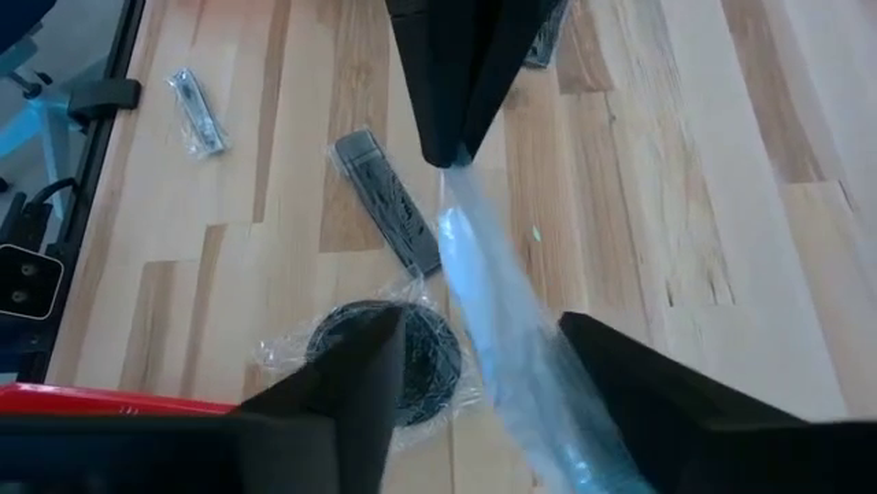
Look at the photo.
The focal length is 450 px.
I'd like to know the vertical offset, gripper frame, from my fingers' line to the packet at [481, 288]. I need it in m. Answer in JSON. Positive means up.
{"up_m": 0.011}
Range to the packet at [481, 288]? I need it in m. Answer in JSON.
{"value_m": 0.104}
